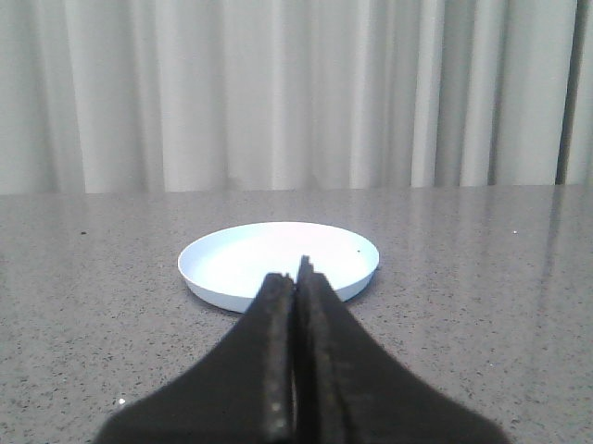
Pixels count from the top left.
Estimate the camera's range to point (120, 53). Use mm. 719
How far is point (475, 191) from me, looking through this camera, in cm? 73.8
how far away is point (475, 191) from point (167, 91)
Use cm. 51.7
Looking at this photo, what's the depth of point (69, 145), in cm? 75.5
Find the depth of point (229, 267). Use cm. 44.0
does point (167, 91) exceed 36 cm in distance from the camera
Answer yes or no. Yes
